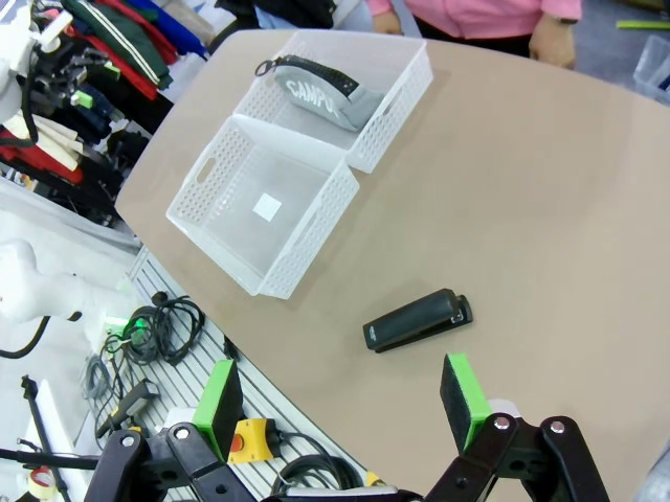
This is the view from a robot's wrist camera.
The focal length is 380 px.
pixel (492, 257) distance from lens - 41.1 centimeters.
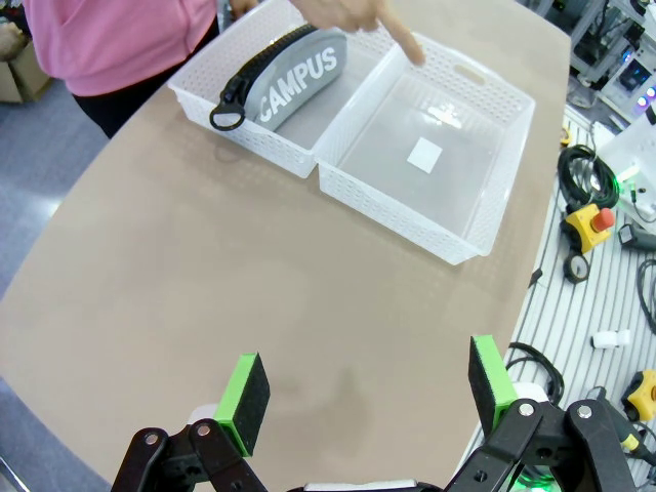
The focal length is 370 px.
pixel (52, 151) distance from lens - 140.7 centimeters.
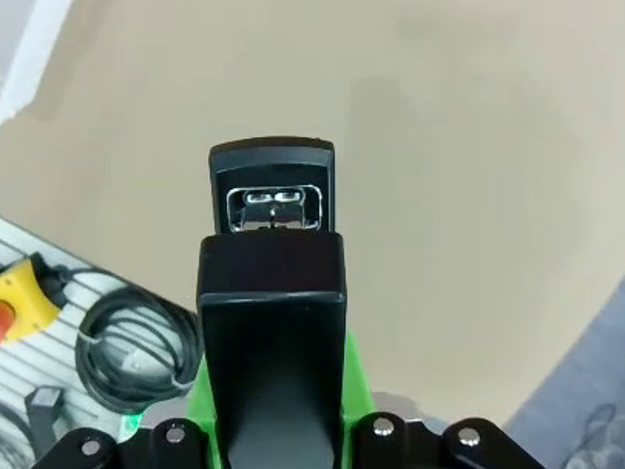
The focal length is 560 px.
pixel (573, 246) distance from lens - 43.6 centimeters.
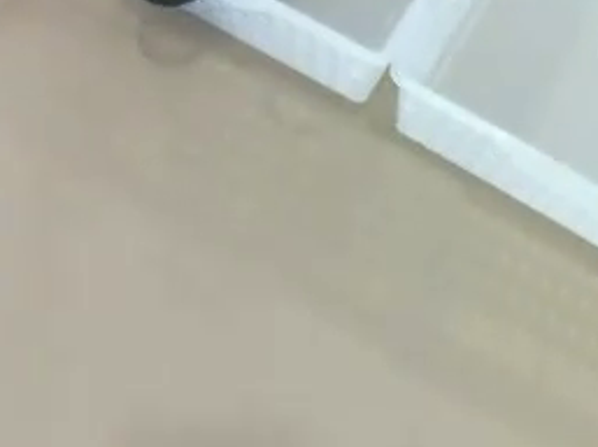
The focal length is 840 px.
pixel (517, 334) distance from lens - 41.0 centimeters.
